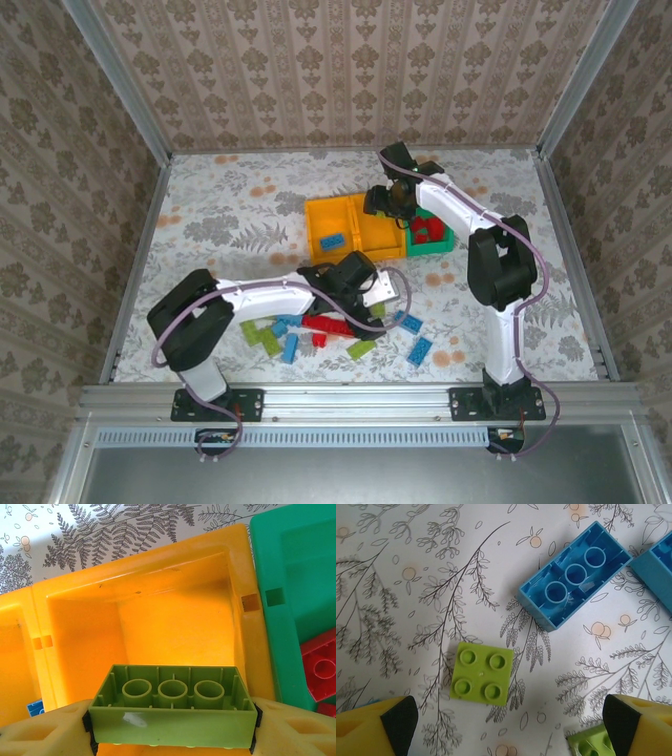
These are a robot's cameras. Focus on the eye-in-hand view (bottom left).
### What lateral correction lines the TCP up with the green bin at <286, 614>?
From here, 4.7 centimeters right.

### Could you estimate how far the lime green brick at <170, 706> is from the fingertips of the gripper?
About 1.1 centimeters.

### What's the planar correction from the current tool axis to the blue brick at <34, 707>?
Jog 13.2 centimeters left and 8.1 centimeters down.

